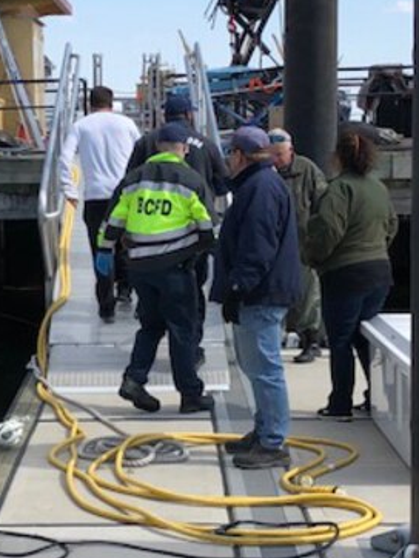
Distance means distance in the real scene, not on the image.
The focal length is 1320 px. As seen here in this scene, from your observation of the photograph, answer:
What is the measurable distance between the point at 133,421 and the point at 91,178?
260cm

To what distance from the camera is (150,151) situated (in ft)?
27.3

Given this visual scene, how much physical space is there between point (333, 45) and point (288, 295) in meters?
4.18

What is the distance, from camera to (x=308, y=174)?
886 cm

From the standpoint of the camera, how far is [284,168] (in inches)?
338

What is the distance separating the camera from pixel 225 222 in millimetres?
6372

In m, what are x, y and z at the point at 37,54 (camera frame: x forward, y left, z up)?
(21.12, 2.74, 3.57)

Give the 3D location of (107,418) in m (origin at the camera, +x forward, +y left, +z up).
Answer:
(7.50, 0.58, -0.79)

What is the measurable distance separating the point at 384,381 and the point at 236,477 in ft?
4.31

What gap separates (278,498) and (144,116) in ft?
48.3

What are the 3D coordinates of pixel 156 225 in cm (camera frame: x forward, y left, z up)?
(721, 29, 29)

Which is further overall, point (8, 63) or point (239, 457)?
point (8, 63)

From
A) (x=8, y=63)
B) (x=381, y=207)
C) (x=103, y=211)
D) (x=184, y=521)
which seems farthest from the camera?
(x=8, y=63)

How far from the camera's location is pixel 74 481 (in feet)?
20.3

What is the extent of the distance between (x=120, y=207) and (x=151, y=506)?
2.09 meters

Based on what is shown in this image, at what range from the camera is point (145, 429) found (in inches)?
285

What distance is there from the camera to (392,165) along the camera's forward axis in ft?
51.6

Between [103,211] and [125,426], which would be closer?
[125,426]

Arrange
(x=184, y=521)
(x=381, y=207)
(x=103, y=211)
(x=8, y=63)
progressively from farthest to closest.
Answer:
(x=8, y=63) > (x=103, y=211) > (x=381, y=207) > (x=184, y=521)

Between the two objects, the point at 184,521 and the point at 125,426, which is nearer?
the point at 184,521

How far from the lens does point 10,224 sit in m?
18.7

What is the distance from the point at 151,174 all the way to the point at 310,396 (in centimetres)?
189

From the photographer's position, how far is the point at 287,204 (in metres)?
6.38
